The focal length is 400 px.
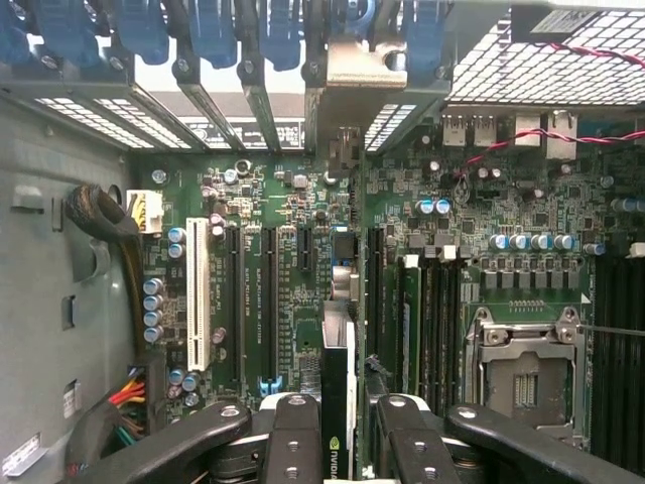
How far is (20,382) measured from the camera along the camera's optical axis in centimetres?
14.4

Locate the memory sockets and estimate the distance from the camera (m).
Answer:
(434, 322), 0.236 m

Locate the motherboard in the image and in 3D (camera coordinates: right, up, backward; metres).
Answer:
(281, 192), at (-0.024, 0.032, -0.235)

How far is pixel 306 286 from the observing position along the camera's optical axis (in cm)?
23.7

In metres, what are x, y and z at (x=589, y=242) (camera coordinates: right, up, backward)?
(0.165, 0.003, -0.243)

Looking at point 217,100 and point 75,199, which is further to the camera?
point 75,199

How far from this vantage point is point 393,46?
0.394 feet

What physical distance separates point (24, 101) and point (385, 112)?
128mm

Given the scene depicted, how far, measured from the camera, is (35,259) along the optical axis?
0.499 feet

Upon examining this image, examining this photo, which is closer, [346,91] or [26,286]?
[346,91]

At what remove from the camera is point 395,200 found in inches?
9.34

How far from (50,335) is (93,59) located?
0.362 feet

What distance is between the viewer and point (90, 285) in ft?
0.626

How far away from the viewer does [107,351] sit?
20.4 centimetres

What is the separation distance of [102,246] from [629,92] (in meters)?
0.262

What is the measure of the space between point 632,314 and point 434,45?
0.749 feet

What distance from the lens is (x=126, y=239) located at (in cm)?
18.4

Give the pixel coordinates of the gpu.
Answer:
(339, 403)

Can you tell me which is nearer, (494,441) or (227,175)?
(494,441)

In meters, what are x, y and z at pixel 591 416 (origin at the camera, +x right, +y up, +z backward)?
(0.170, -0.107, -0.247)

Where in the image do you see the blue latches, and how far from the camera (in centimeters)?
[212,31], 10.9 centimeters
